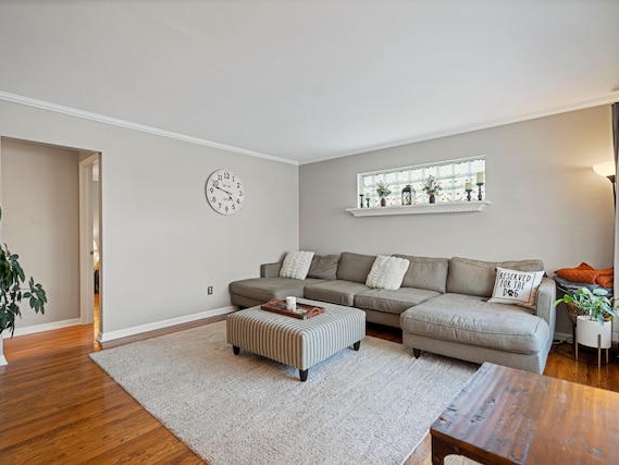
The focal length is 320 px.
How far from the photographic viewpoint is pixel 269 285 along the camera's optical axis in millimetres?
4412

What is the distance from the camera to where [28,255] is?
3863 mm

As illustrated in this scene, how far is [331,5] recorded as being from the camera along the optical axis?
176cm

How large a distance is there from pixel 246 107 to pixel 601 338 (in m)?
3.73

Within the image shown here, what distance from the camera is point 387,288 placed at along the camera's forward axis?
13.4ft

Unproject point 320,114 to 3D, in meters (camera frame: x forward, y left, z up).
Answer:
(3.45, -0.11, 1.25)

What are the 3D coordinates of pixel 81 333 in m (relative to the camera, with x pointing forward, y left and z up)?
(3.81, 2.72, -1.20)

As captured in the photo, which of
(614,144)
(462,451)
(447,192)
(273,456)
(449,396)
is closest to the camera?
(462,451)

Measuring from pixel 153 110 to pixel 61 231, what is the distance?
222cm

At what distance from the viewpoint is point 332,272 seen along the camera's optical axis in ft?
16.2

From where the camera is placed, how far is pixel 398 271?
13.7 feet

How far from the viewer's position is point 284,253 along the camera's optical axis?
221 inches

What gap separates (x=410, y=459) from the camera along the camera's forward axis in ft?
5.65

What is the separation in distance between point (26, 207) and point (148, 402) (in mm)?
3177

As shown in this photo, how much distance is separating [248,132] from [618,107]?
374cm

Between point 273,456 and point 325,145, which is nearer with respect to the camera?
point 273,456

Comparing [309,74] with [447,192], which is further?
[447,192]

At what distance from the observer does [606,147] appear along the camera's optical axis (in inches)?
126

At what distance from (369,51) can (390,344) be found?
106 inches

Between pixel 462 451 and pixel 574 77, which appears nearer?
pixel 462 451

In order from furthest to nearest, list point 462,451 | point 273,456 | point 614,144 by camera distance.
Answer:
point 614,144, point 273,456, point 462,451

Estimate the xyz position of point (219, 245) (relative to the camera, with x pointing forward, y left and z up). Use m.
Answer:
(4.61, 1.29, -0.19)

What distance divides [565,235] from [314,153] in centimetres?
334
